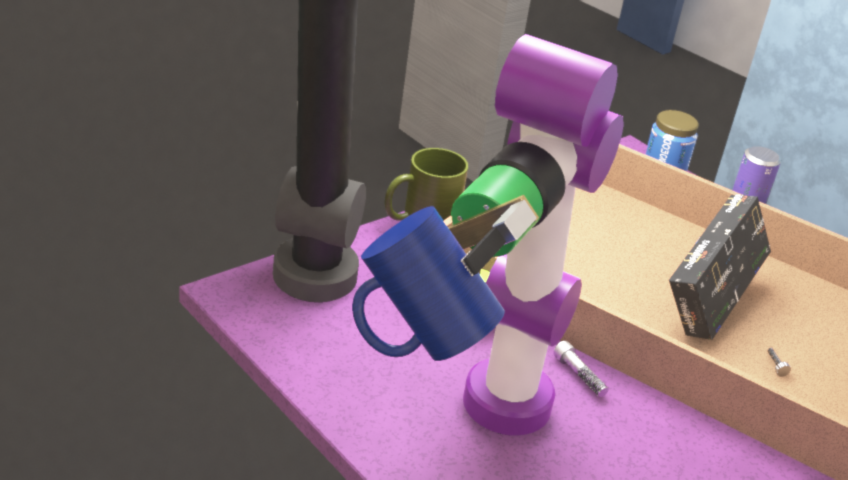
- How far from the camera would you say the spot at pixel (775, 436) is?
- about 133 centimeters
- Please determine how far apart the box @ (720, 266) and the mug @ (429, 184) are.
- about 40 centimeters
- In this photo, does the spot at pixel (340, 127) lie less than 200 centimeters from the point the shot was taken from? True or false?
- true
